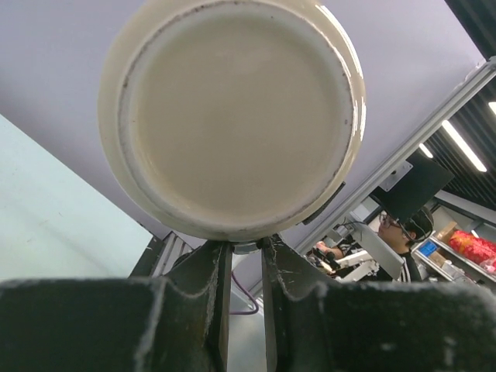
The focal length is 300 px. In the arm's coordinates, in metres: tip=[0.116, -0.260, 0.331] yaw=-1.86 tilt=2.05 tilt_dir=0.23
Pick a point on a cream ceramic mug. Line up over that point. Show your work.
Cream ceramic mug: at (231, 101)
Spot straight below the gripper: below the image
Offset right in the image ≈ -0.040 m
Offset up in the image ≈ -0.043 m (measured in the arm's xy plane; from this camera angle, the point appears above the landing spot)
Image right, in the arm's axes = (cos(yaw), sin(yaw)) = (cos(-1.86), sin(-1.86)) = (-0.285, -0.958)
Image up, in the arm's axes = (-sin(yaw), cos(yaw)) = (0.958, -0.285)
Move = offset right × image right + offset up × image up = -0.040 × (-0.285, -0.958) + (-0.043) × (0.958, -0.285) = (-0.030, 0.051) m
New position = tip + move = (0.116, -0.260) + (-0.030, 0.051) = (0.086, -0.209) m
Distance to move = √((-0.030)² + 0.051²) = 0.059 m
Lined up already (within 0.02 m)? 0.059 ≥ 0.02, so no
